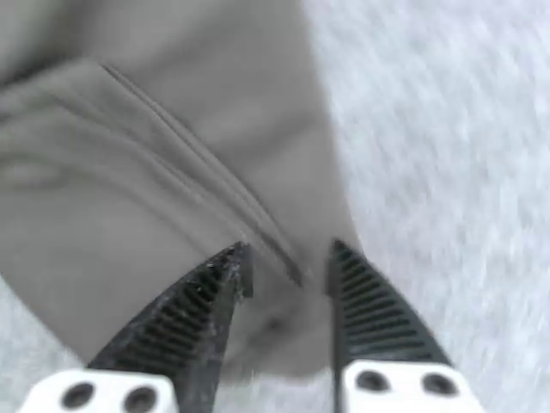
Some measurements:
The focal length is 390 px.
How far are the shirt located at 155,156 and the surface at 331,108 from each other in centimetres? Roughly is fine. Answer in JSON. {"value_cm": 7}
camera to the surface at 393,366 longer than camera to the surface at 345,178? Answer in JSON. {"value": false}
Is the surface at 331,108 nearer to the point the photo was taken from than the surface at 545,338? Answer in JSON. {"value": true}
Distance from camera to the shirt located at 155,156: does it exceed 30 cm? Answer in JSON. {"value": false}
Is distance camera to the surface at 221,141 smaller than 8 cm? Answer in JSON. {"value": false}
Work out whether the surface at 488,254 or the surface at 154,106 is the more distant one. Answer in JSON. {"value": "surface at 488,254"}
